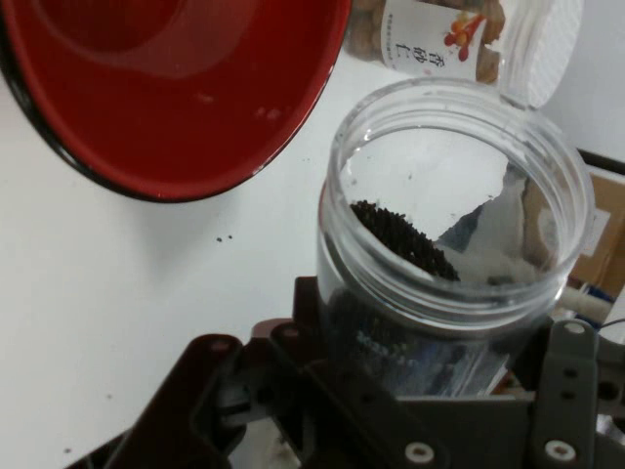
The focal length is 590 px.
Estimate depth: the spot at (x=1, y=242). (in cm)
23.1 cm
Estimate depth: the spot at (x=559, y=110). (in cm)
104.6 cm
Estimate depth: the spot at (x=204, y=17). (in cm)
25.2 cm
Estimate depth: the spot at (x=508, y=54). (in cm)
29.5 cm
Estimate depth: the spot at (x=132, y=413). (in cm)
33.1 cm
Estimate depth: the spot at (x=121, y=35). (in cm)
23.4 cm
